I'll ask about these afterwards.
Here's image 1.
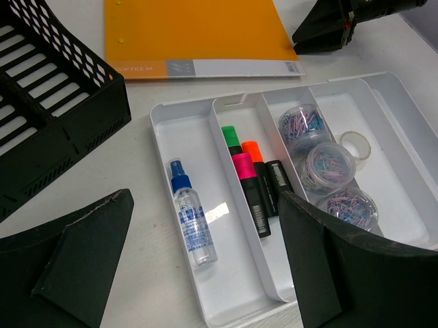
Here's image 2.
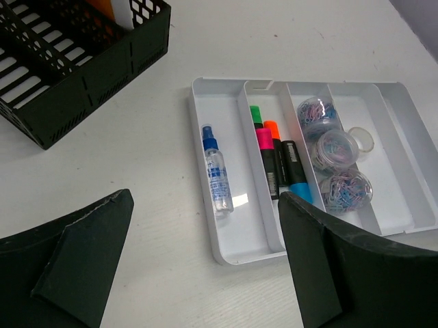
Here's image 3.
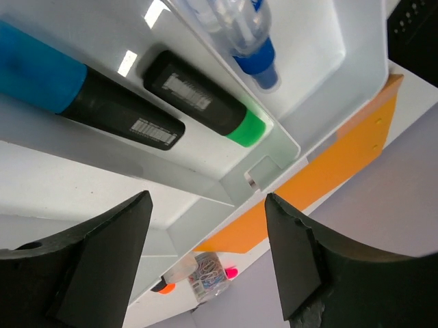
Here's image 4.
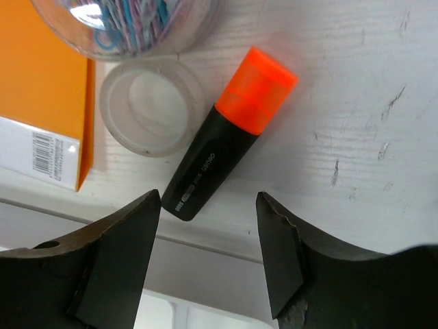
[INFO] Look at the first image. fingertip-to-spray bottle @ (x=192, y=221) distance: 6 in
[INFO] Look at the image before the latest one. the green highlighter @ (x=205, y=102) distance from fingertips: 2 in
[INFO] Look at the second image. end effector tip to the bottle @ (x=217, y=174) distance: 8 in
